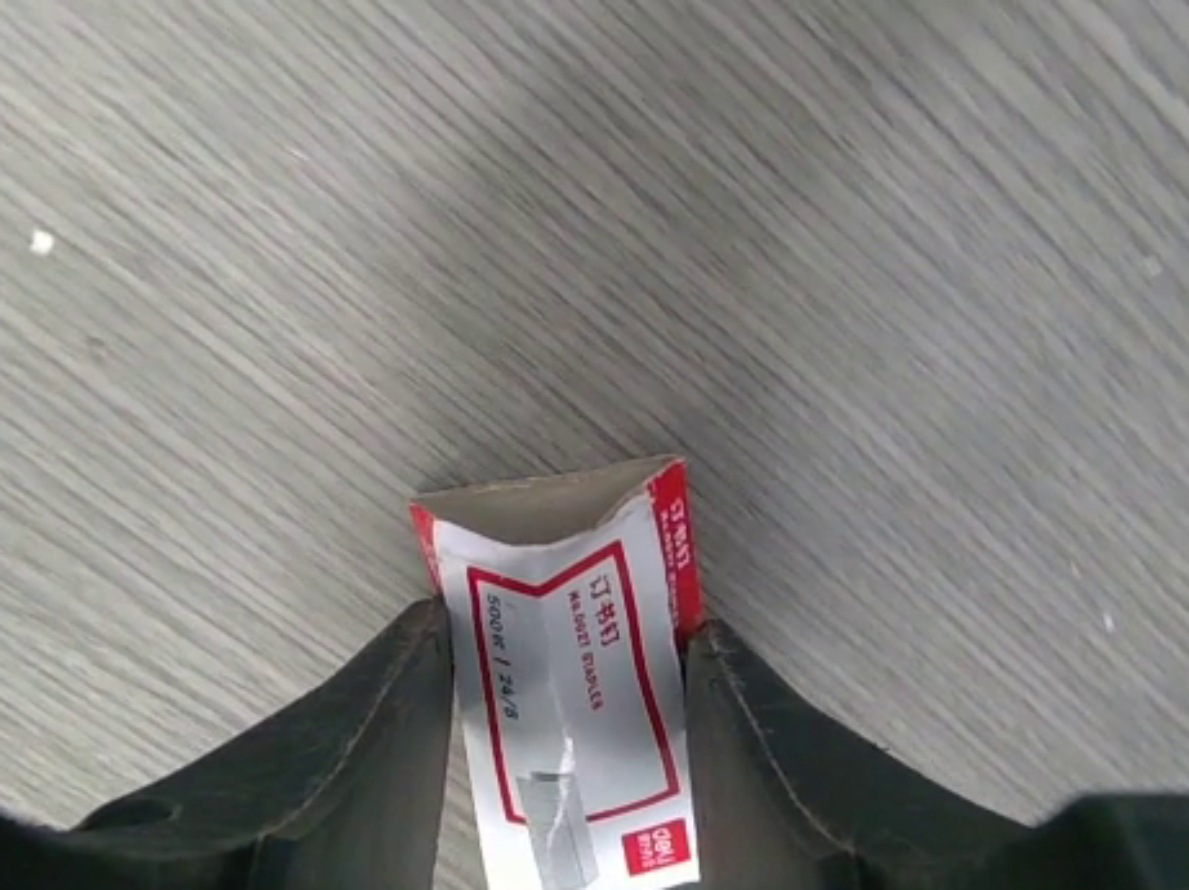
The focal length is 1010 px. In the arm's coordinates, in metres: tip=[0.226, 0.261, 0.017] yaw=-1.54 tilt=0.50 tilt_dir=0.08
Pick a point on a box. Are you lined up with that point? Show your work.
Box: at (579, 746)
Going straight down, the gripper lands at: (567, 631)
Error right in the image ≈ 0.003 m
Error up in the image ≈ -0.013 m
Image right, in the arm's axes = (cos(yaw), sin(yaw)) = (cos(-1.54), sin(-1.54)) = (0.031, -1.000)
Image up, in the arm's axes = (-sin(yaw), cos(yaw)) = (1.000, 0.031)
Move = error right × image right + error up × image up = 0.003 × (0.031, -1.000) + (-0.013) × (1.000, 0.031) = (-0.013, -0.003) m
Goal = tip + move = (0.226, 0.261) + (-0.013, -0.003) = (0.213, 0.258) m
Distance to move = √((-0.013)² + (-0.003)²) = 0.013 m
Lined up (within 0.02 m)? 0.013 < 0.02, so yes
